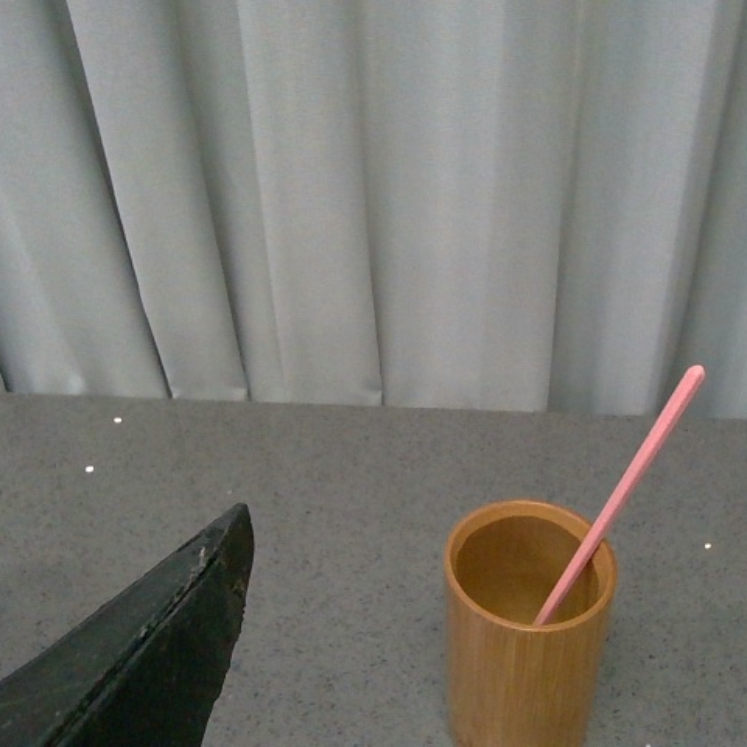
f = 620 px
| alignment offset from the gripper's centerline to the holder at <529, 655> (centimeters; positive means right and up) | [3, -17] |
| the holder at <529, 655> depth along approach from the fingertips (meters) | 0.10 |
